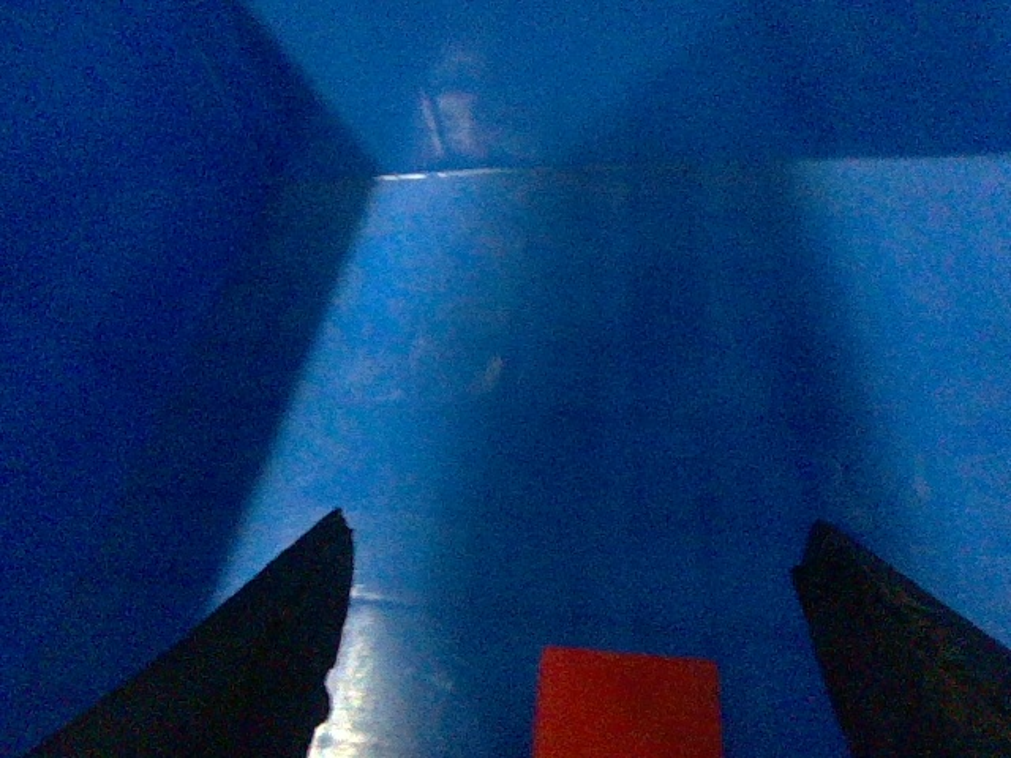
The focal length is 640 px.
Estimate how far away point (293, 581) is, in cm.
8.2
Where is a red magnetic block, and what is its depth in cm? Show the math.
Location: (605, 703)
Edges: (537, 702), (717, 702)
Size in pixels = 717 - 537 = 180 px
Physical size ≈ 3.2 cm
Depth = focal length * physical size / size in pixels = 640 * 3.2 / 180 = 11.4 cm
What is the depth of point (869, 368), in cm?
21.0
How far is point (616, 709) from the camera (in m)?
0.11
